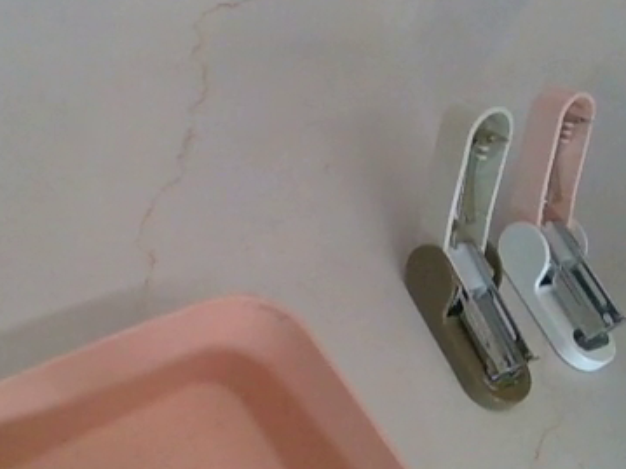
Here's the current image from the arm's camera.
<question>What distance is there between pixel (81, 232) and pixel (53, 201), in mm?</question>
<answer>It's about 16 millimeters.</answer>
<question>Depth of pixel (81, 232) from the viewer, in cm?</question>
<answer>Approximately 23.3 centimeters.</answer>
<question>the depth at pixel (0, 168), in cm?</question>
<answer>I'd say 23.6 centimeters.</answer>
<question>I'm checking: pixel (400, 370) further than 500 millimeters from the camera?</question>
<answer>no</answer>
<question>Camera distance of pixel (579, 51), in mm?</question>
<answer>I'd estimate 452 millimeters.</answer>
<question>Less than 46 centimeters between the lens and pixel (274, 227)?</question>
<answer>yes</answer>
